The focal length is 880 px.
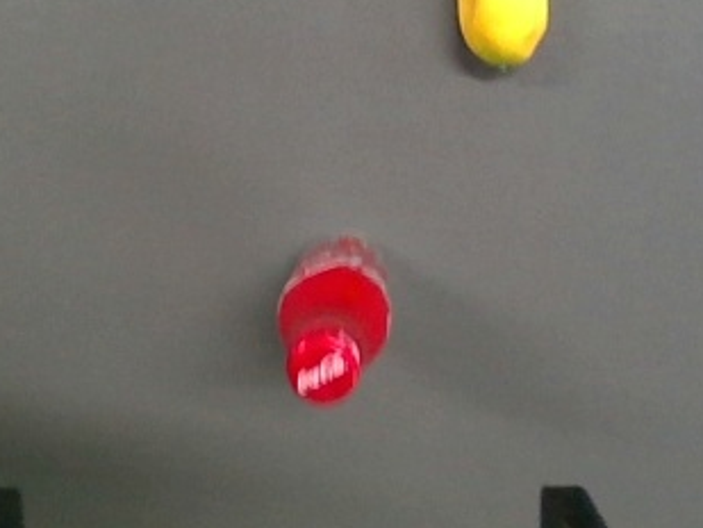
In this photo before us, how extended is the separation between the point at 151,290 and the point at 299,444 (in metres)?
0.127

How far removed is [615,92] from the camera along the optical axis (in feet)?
1.611

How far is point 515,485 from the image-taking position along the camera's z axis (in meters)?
0.534

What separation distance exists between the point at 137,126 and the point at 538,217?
235 millimetres

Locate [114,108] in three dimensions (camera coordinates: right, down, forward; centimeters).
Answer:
(-13.6, -9.0, 49.5)

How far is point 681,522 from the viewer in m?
0.537

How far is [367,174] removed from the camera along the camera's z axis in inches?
19.71

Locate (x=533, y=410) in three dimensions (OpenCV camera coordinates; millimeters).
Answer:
(107, 86, 525)

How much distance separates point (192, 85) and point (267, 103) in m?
0.044

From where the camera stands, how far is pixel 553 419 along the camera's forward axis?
0.526 m

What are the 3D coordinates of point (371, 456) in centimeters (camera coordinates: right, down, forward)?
(1.2, 11.4, 53.2)

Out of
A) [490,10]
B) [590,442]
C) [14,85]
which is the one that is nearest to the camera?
[490,10]

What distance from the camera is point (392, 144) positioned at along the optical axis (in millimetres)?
497

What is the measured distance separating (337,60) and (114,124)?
5.24 inches

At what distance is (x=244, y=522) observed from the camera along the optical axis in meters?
0.540

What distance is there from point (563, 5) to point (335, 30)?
0.128 m

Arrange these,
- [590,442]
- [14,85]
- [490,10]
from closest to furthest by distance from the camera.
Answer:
[490,10] < [14,85] < [590,442]

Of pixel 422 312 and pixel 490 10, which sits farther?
pixel 422 312

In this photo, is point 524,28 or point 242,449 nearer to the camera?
point 524,28

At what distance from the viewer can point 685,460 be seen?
1.739 feet

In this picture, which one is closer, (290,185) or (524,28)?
(524,28)

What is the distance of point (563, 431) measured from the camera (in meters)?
0.527

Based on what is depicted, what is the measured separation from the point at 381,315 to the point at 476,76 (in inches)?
6.72
